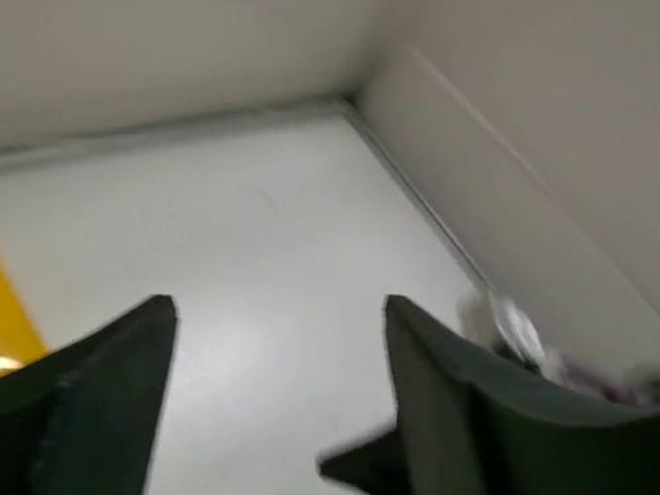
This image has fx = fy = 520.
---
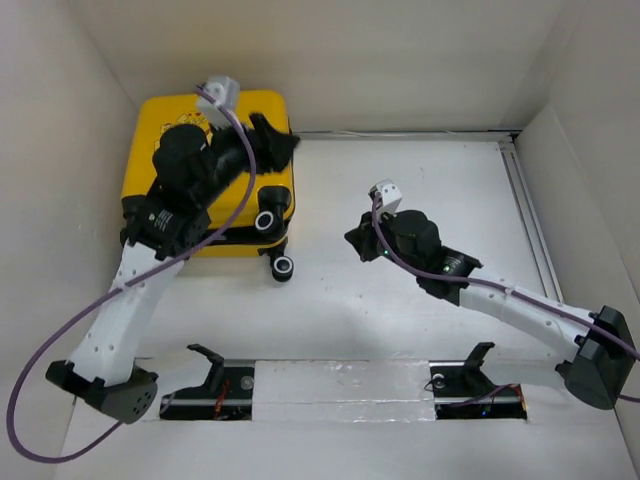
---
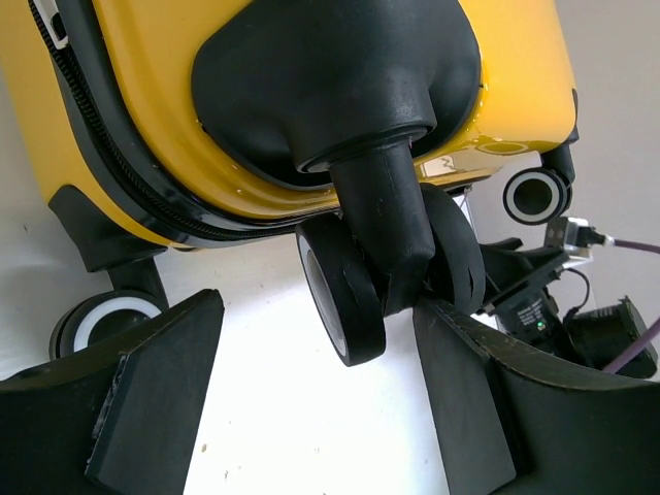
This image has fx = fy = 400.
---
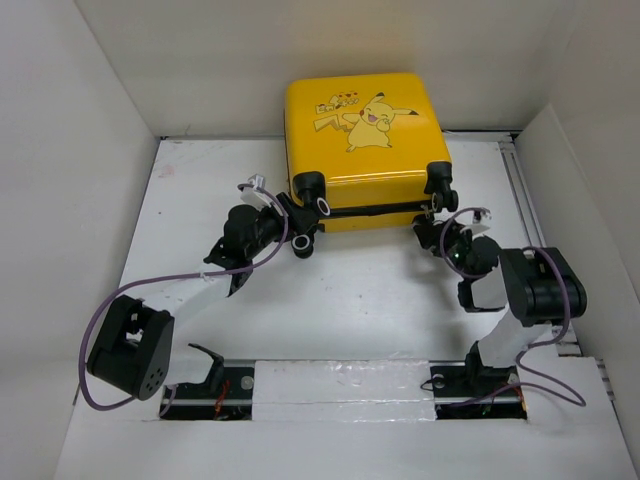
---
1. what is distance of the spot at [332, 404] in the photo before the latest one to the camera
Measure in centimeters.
37 centimeters
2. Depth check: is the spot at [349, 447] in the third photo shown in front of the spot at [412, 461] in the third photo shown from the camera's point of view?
yep
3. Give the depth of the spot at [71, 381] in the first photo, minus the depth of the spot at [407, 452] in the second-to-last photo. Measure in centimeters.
-35 centimeters
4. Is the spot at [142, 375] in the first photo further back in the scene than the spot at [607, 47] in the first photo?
nope
